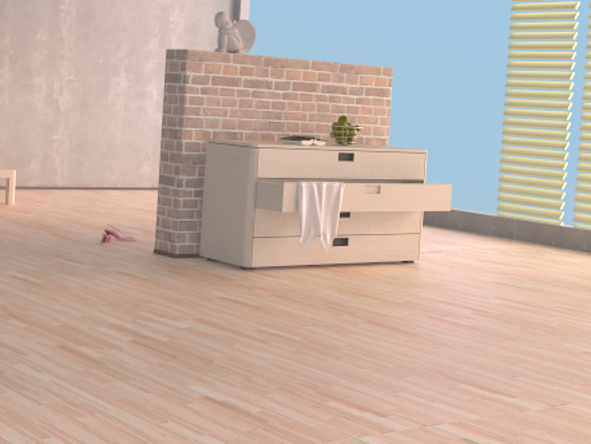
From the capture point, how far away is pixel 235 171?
18.9 ft

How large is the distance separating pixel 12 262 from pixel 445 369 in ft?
7.96

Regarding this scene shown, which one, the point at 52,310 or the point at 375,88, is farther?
the point at 375,88

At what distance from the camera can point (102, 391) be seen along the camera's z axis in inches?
128

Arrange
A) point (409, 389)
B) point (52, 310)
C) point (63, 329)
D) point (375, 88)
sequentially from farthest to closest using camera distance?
point (375, 88)
point (52, 310)
point (63, 329)
point (409, 389)

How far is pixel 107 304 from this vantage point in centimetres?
458

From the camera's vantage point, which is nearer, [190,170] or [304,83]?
[190,170]

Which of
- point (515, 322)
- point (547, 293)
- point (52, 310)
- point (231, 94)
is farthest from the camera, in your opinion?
point (231, 94)

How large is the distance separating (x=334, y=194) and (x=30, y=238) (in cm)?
176

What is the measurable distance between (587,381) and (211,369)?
3.92 ft

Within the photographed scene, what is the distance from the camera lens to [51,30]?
9.37 metres

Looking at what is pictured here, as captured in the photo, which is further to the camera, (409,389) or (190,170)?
(190,170)

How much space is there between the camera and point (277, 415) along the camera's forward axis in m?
3.15

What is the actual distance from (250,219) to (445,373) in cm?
208

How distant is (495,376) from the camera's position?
381 centimetres

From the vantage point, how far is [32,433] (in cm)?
281

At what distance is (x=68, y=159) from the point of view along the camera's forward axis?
9.61 metres

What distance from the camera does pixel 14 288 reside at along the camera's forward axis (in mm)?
4788

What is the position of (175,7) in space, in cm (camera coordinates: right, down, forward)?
(-103, -185, 1008)

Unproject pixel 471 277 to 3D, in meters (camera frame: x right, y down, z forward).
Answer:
(0.88, 0.28, 6.05)

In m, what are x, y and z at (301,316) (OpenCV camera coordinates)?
(0.02, 0.36, 4.62)

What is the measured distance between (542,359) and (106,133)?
628cm

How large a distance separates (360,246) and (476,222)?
2324mm
